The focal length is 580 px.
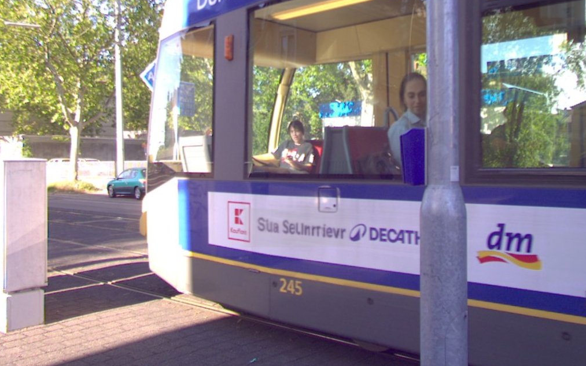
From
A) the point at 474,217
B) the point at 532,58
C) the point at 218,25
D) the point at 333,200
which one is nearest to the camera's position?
the point at 474,217

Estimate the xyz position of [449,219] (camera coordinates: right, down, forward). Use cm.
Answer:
(85, 19, 317)

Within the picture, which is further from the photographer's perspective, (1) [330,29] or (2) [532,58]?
(1) [330,29]

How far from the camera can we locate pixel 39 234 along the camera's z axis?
4869 mm

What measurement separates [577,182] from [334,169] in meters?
1.52

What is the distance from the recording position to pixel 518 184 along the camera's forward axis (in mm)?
5231

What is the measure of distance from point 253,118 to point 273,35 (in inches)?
44.3

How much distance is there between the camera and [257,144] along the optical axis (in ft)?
22.7

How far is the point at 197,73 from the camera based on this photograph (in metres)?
4.65

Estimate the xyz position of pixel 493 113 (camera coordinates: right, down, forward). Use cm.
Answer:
(105, -36, 302)

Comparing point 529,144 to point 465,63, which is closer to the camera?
point 465,63

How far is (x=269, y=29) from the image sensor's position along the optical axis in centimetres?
647

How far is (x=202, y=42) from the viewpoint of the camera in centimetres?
462

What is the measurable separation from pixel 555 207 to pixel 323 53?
4294 mm

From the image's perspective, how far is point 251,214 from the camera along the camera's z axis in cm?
412

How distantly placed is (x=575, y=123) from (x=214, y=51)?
272 cm

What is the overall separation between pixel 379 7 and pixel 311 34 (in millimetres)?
3335

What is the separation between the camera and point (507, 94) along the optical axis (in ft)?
9.69

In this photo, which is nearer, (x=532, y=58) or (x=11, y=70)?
(x=532, y=58)

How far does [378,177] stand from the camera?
407 centimetres

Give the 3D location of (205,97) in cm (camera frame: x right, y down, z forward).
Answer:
(-70, -67, 457)

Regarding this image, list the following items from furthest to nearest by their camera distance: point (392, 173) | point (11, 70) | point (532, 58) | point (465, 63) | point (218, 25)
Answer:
point (11, 70) → point (532, 58) → point (218, 25) → point (392, 173) → point (465, 63)

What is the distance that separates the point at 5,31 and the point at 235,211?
94.4 feet
